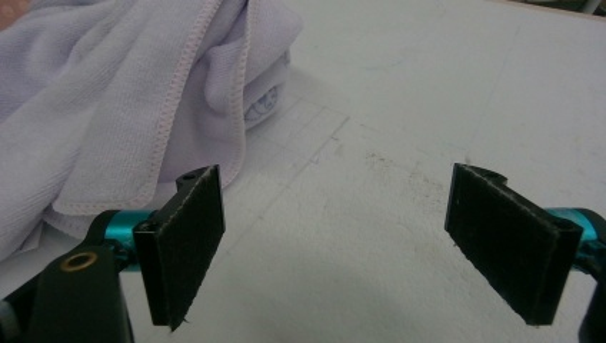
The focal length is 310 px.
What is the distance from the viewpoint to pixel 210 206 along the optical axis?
0.303ft

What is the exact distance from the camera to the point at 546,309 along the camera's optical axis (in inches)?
2.59

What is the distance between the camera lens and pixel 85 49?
0.499 feet

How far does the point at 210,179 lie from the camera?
0.305 ft

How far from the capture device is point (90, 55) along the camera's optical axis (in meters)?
0.145

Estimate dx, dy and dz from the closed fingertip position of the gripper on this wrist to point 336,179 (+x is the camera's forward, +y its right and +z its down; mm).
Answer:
(61, 10, -2)

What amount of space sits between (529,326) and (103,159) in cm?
18.3

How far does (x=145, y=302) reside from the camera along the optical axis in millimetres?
128

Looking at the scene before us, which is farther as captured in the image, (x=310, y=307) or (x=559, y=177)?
(x=559, y=177)

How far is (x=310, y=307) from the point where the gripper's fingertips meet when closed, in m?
0.052

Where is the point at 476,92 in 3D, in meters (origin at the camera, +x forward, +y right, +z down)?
(0.226, 0.127, -0.058)

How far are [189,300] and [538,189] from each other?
0.180 m

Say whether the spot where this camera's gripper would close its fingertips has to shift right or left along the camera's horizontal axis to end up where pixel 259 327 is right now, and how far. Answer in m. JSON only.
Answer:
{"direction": "left", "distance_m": 0.026}

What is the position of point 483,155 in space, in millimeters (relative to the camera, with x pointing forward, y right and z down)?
(183, 107, -10)

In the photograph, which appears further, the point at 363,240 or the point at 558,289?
the point at 363,240

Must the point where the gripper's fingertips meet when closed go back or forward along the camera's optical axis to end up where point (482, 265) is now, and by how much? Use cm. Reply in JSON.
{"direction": "back", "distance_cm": 2.9}

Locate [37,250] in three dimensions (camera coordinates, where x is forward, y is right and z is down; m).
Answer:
(0.148, -0.127, 0.038)

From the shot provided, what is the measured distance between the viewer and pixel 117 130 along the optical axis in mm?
127

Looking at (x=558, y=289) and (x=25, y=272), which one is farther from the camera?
(x=25, y=272)

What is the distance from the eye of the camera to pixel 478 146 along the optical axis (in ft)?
0.617

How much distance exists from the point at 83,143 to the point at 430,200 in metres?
0.164

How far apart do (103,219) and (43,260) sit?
4.00 inches

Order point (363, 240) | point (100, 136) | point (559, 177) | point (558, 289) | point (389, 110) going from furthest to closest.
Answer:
point (389, 110), point (559, 177), point (363, 240), point (100, 136), point (558, 289)

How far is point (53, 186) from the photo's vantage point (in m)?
0.129

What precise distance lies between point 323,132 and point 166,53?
102 millimetres

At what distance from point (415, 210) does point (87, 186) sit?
0.149m

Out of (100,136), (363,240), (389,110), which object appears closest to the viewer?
(100,136)
